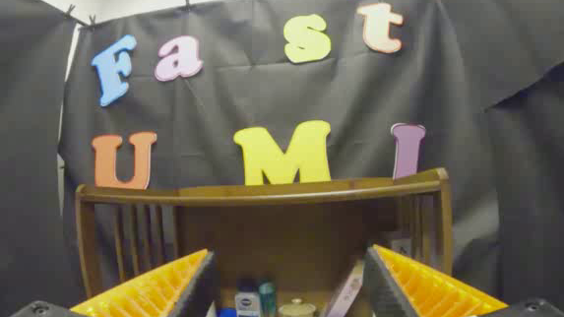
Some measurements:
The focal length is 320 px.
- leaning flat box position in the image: (340, 306)
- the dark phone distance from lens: not in the image
